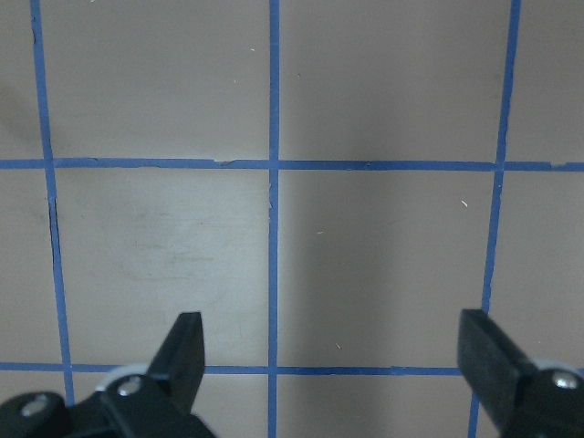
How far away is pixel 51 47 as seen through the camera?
42.6cm

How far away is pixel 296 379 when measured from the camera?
494 mm

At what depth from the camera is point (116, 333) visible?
0.483 m

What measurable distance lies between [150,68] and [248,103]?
0.342ft

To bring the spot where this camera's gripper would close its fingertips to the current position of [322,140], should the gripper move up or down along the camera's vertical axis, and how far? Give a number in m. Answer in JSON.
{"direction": "up", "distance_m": 0.118}

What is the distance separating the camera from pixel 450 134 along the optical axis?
17.42 inches

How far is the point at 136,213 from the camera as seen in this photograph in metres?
0.457

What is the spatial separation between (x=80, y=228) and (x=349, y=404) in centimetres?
36.2

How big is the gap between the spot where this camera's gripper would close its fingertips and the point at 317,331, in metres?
0.337

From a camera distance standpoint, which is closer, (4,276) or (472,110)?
(472,110)

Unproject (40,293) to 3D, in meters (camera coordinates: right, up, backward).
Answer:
(-0.288, -0.084, -0.474)

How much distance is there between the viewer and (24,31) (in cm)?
42.3

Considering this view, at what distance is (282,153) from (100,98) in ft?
0.634

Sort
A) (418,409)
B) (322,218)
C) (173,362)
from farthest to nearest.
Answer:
(418,409) > (322,218) > (173,362)

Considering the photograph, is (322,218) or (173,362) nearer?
(173,362)

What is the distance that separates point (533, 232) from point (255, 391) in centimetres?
35.8

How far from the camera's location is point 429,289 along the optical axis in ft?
1.557

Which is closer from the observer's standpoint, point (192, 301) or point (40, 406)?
point (40, 406)

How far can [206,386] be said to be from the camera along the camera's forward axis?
0.496 meters

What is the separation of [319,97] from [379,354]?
29.3cm

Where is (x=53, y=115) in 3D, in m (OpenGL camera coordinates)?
(-0.253, 0.105, -0.438)

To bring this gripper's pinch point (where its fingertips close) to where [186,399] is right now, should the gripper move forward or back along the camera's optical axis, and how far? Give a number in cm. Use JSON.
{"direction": "back", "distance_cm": 3.8}

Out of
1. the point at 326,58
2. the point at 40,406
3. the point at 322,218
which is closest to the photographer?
the point at 40,406

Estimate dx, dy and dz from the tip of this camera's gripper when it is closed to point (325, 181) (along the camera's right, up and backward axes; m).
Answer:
(0.016, 0.077, -0.292)

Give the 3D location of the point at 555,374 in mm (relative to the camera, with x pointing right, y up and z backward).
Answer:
(62, -38, -102)

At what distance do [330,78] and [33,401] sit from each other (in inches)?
15.54

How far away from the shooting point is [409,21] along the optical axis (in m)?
0.421
